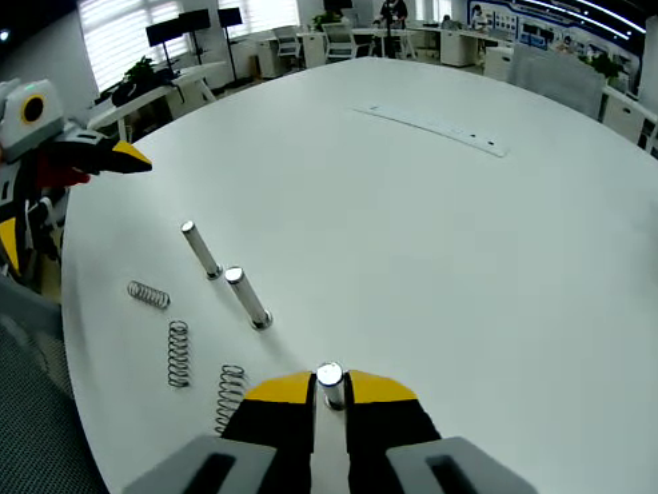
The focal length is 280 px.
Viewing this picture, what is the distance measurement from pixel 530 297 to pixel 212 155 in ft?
1.570

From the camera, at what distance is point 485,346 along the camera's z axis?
169 millimetres

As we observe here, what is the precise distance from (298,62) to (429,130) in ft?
13.537

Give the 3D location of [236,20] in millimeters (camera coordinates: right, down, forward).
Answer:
(-1492, -3625, 3258)

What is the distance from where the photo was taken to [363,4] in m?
4.249

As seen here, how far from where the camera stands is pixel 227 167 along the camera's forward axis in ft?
1.274

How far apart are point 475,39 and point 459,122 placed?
230.59 inches

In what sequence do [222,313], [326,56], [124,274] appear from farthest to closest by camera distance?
[326,56] > [124,274] > [222,313]

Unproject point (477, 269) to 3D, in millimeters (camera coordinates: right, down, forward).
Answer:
(126, 19, 216)

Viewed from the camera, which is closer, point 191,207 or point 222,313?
point 222,313

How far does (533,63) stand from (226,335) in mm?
1390

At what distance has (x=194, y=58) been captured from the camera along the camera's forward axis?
3325mm

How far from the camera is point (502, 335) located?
0.171m

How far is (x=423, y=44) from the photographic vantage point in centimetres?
486.2

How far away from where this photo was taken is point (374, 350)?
0.181 metres

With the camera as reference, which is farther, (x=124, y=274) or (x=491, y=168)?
(x=491, y=168)

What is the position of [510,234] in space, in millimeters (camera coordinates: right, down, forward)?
(180, -12, 238)

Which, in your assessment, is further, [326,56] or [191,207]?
[326,56]

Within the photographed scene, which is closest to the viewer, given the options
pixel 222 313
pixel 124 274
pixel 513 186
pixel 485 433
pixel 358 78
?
pixel 485 433

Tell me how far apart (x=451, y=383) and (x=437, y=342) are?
0.106 ft

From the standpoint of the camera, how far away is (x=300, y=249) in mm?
255

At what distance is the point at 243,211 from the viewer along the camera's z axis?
305 millimetres

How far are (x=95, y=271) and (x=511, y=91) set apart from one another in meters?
1.041
